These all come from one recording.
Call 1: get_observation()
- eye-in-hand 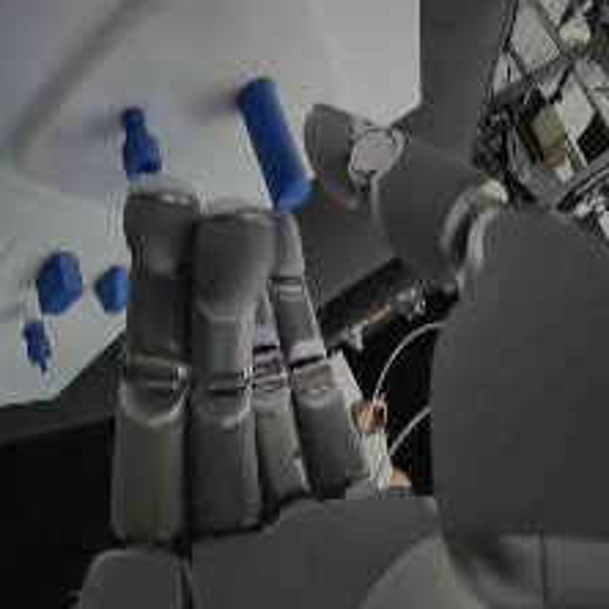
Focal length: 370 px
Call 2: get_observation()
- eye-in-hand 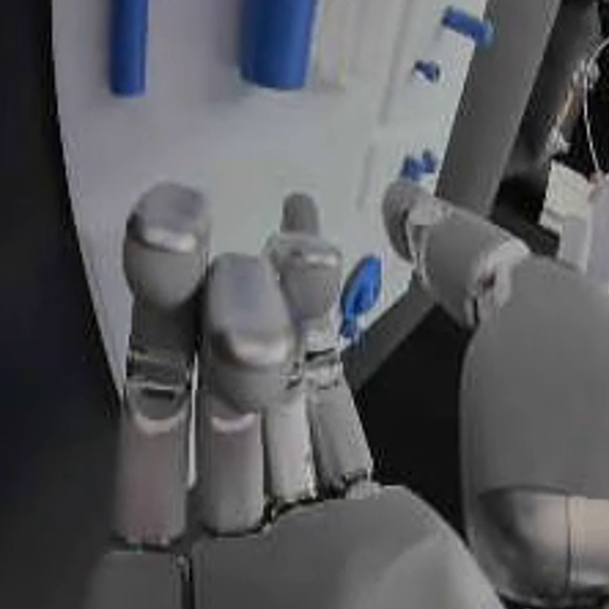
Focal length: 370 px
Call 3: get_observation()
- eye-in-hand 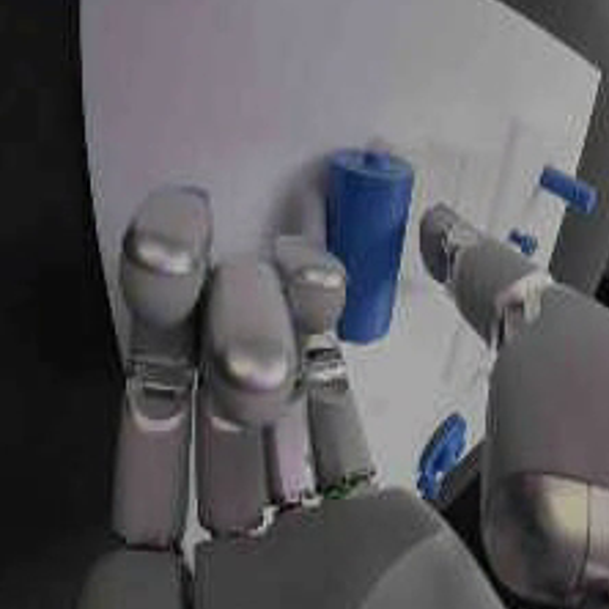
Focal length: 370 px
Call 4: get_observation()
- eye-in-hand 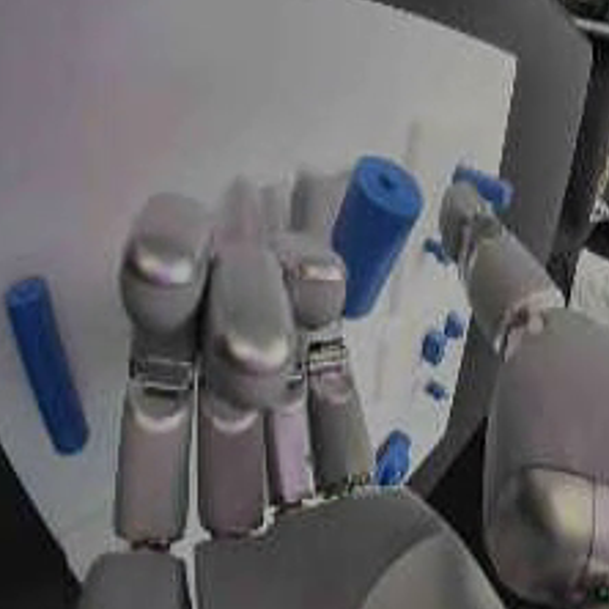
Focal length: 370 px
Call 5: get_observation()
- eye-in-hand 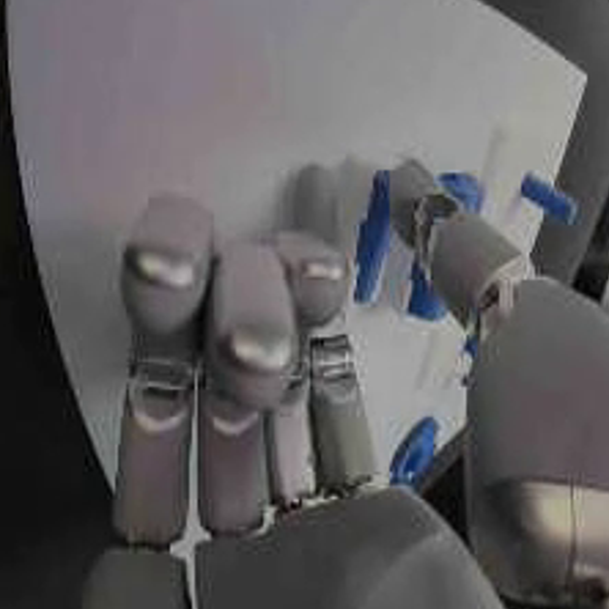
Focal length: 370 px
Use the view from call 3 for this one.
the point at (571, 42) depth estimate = 19.3 centimetres.
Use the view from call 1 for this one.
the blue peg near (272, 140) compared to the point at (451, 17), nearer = The blue peg near (272, 140).
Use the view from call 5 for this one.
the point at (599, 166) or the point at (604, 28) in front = The point at (604, 28).
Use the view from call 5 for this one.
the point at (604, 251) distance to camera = 102.2 centimetres.
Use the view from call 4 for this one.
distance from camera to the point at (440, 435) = 43.5 centimetres.
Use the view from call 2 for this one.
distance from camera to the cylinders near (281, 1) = 12.9 centimetres.
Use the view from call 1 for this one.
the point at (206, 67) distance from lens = 11.8 centimetres.
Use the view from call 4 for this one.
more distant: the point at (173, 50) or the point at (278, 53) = The point at (278, 53).
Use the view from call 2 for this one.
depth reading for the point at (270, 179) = 21.5 centimetres.
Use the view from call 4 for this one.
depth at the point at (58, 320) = 11.3 centimetres.
